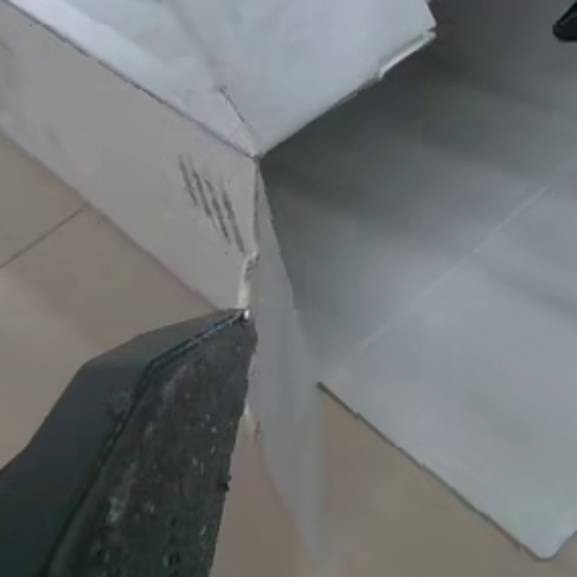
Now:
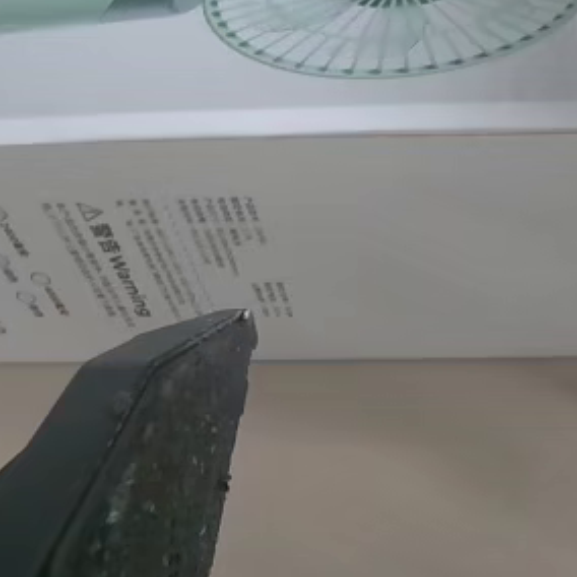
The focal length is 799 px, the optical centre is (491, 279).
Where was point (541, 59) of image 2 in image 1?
moved
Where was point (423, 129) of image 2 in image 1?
moved
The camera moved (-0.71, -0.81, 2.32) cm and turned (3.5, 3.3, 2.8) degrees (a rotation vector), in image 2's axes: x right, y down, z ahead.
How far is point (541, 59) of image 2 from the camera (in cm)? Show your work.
Same point in image 1: it moved, so can't triangulate
Depth ≈ 19.4 cm
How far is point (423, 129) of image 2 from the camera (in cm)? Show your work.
Same point in image 1: it moved, so can't triangulate
Depth ≈ 17.7 cm
